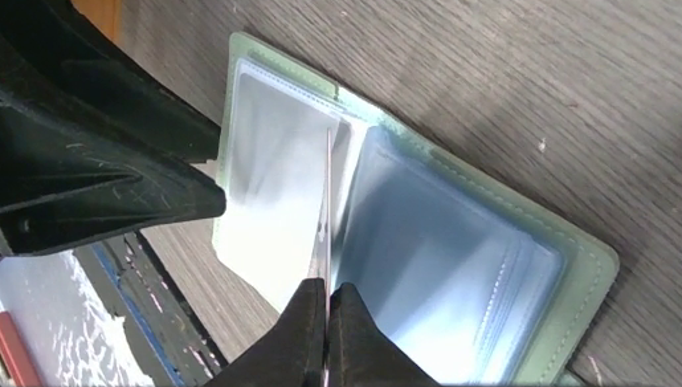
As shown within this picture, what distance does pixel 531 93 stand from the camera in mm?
143

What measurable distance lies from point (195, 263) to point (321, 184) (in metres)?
0.134

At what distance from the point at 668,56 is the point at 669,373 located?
0.239 ft

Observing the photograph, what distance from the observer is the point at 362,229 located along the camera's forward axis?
0.190 metres

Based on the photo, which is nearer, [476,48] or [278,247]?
[476,48]

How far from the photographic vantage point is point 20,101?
0.550 ft

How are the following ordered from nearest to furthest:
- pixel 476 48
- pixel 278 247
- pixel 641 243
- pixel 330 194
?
pixel 641 243 → pixel 476 48 → pixel 330 194 → pixel 278 247

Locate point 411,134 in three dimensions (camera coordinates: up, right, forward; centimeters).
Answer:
(1.7, 2.1, 16.9)

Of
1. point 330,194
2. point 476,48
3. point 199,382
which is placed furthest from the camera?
point 199,382

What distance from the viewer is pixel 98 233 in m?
0.210

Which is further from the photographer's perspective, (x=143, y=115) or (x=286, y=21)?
(x=143, y=115)

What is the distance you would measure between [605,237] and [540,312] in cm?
2.5

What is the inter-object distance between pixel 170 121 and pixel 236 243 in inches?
2.36

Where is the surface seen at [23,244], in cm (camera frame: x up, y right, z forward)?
(-1.8, -11.2, 20.0)

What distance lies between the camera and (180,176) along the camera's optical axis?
20.7cm

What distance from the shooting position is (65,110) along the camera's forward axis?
0.181m

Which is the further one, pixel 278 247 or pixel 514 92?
pixel 278 247

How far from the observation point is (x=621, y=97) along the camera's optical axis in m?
0.128

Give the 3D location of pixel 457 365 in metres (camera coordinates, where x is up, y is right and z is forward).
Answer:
(-0.052, 0.035, 0.171)

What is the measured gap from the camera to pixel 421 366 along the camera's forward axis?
181 mm

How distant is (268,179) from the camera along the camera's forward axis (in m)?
0.225

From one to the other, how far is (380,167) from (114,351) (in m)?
0.353

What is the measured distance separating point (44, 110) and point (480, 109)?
0.128m
